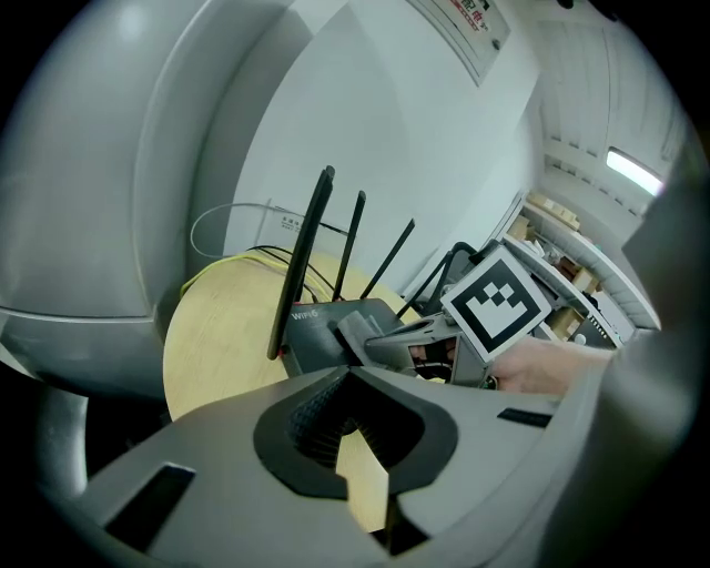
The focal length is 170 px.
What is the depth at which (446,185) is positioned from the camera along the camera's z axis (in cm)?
61.0

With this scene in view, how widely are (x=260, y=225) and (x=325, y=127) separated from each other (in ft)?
1.062

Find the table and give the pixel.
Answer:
[221,332]

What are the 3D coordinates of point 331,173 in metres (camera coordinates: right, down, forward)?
(-0.022, -0.108, 0.152)

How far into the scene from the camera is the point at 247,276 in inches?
11.28

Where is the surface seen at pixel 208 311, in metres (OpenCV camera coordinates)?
(-0.205, 0.044, 0.192)

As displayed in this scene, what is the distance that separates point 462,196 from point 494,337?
33.74 inches

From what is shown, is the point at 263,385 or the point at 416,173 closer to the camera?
the point at 263,385

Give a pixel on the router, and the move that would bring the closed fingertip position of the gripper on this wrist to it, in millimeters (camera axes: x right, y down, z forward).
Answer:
[315, 332], offset (-58, 17, 106)

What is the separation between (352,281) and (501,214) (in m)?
1.899

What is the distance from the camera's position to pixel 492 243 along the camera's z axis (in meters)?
0.693

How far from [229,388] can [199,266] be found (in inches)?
25.13

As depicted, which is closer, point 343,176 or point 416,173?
point 343,176

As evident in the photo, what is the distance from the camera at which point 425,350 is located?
0.146m

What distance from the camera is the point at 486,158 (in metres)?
0.581

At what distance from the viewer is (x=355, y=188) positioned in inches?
19.05

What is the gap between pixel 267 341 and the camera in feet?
0.703

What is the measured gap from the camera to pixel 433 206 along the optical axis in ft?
2.160

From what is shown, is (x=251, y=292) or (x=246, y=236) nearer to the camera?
(x=251, y=292)
